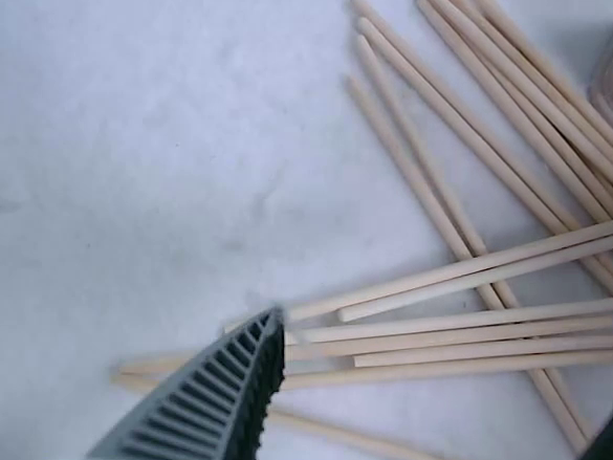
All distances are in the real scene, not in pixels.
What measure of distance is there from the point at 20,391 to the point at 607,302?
0.223 m

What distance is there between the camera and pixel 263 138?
193mm

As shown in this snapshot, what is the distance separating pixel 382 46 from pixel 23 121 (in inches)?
5.81

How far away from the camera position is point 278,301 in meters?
0.181

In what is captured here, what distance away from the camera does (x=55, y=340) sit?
0.551 ft

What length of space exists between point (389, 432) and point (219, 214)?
0.105 m

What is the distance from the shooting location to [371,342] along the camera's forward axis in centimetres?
17.6

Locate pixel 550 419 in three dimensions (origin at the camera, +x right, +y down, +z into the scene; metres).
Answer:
(0.097, 0.076, 0.188)

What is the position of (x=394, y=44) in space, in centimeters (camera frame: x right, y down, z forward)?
(3.9, -8.1, 20.8)

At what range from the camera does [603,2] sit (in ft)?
0.756

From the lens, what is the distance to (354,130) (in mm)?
200

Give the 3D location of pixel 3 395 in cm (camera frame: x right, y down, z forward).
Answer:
(-10.3, 5.6, 16.2)

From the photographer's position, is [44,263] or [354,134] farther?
[354,134]

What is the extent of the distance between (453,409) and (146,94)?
0.566 feet

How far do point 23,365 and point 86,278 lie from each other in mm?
35

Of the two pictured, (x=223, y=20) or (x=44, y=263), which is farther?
(x=223, y=20)

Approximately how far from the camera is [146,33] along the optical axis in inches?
7.68

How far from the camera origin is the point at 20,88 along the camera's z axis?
18.3 centimetres

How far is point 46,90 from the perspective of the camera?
185mm

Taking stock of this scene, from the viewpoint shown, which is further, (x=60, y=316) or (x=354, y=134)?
(x=354, y=134)

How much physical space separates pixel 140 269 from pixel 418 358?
0.357 ft
